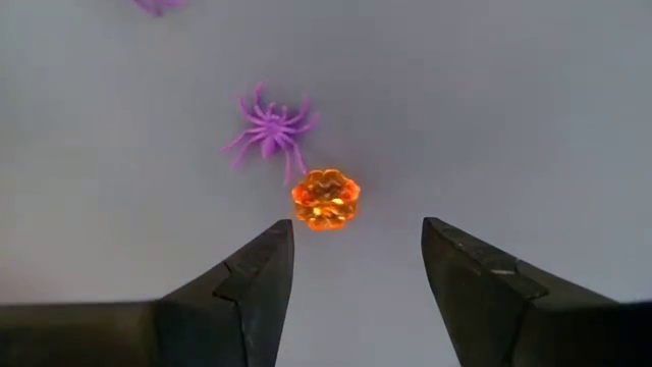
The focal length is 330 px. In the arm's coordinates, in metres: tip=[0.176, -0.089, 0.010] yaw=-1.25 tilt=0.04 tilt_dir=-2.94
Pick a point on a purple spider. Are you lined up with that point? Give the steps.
Purple spider: pixel (271, 129)
Where the gripper would land: (353, 220)
Error right in the picture: about -0.028 m
Error up in the picture: about 0.032 m
Picture right, in the arm's axes = (cos(yaw), sin(yaw)) = (cos(-1.25), sin(-1.25)) = (0.315, -0.949)
Picture up, in the arm's axes = (-sin(yaw), cos(yaw)) = (0.949, 0.315)
Move = error right * picture right + error up * picture up = -0.028 * (0.315, -0.949) + 0.032 * (0.949, 0.315) = (0.022, 0.037) m
Target = tip + move = (0.176, -0.089) + (0.022, 0.037) = (0.198, -0.052) m
Length of the move = sqrt(0.022^2 + 0.037^2) = 0.043 m
Lined up (within 0.02 m)? 0.043 >= 0.02, so no
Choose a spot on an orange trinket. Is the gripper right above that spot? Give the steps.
Orange trinket: pixel (326, 199)
Where the gripper would land: (353, 220)
Error right in the picture: about -0.010 m
Error up in the picture: about 0.009 m
Picture right, in the arm's axes = (cos(yaw), sin(yaw)) = (cos(-1.25), sin(-1.25)) = (0.315, -0.949)
Picture up, in the arm's axes = (-sin(yaw), cos(yaw)) = (0.949, 0.315)
Move = error right * picture right + error up * picture up = -0.010 * (0.315, -0.949) + 0.009 * (0.949, 0.315) = (0.005, 0.012) m
Target = tip + move = (0.176, -0.089) + (0.005, 0.012) = (0.181, -0.077) m
Length of the move = sqrt(0.005^2 + 0.012^2) = 0.013 m
Lined up (within 0.02 m)? 0.013 < 0.02, so yes
